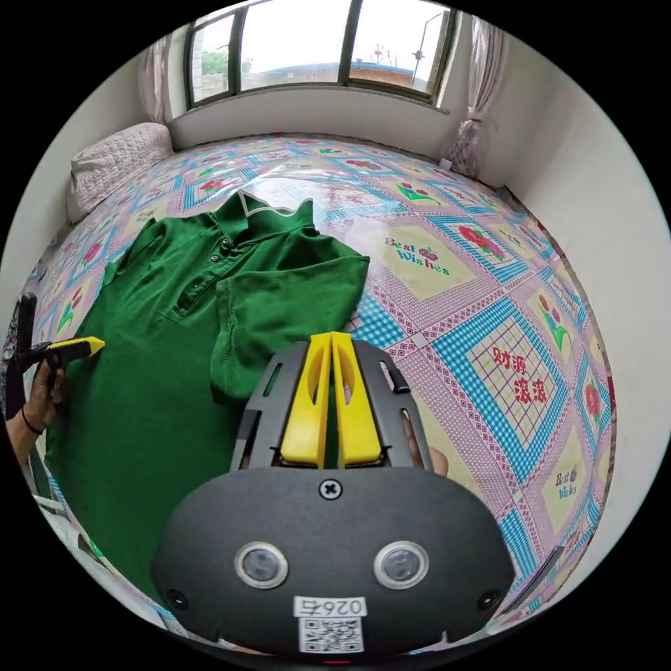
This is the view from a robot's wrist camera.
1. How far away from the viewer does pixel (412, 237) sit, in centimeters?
It's about 47 cm away.
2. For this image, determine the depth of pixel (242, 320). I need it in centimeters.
Estimated at 25 cm.
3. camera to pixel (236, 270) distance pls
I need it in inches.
I'd estimate 14 in.
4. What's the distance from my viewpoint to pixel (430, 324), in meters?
Somewhere near 0.34 m.
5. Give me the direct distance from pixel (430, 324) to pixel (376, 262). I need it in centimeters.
The distance is about 18 cm.
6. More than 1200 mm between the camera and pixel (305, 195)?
nope
